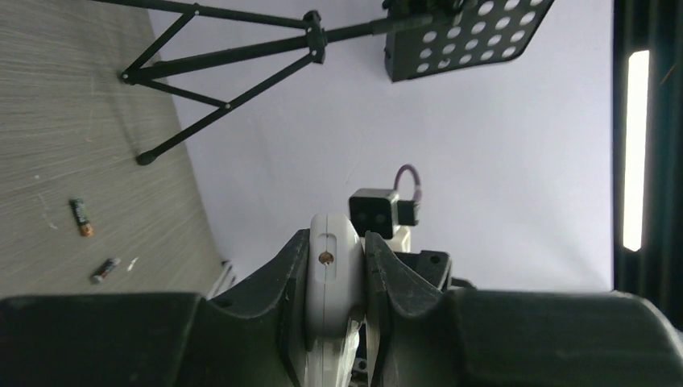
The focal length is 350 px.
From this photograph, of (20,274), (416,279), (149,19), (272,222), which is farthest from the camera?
(272,222)

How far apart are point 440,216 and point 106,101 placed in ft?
2.219

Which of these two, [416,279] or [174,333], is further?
[416,279]

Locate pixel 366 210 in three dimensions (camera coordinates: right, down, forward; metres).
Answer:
(0.023, 0.014, 0.310)

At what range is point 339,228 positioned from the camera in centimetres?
12.6

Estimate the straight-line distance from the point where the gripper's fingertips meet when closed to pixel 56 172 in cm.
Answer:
37.4

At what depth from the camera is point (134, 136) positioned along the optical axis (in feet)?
1.723

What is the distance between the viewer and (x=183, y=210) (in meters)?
0.639

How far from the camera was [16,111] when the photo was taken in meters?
0.333

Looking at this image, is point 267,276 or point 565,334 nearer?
point 565,334

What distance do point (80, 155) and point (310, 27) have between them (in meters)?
0.337

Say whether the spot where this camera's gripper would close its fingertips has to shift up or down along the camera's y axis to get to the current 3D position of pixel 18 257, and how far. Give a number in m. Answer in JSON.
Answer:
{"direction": "down", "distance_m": 0.038}

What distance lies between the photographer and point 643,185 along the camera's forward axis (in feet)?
7.049

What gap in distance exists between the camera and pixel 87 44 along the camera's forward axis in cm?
45.5

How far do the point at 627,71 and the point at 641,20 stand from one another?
284mm

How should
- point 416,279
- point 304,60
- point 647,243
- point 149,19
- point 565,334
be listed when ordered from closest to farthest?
1. point 565,334
2. point 416,279
3. point 304,60
4. point 149,19
5. point 647,243

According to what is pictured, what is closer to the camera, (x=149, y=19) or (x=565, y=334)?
(x=565, y=334)

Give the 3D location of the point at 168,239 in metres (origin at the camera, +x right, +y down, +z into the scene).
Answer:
(-0.283, 0.074, 0.567)

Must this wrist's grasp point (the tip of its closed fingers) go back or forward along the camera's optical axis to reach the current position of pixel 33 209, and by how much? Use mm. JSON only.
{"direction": "forward", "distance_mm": 181}

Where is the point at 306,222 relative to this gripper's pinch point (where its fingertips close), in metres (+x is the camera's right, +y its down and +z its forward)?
(-0.077, 0.045, 0.647)

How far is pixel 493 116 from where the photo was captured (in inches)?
30.02

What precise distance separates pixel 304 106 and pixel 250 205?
0.819ft

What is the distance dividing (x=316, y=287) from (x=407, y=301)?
0.044 meters

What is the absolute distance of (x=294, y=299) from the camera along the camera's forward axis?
8.9 cm

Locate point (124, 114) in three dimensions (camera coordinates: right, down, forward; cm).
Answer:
(-32.1, -11.8, 51.1)

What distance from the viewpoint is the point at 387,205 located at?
301mm

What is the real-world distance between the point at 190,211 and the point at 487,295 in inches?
27.67
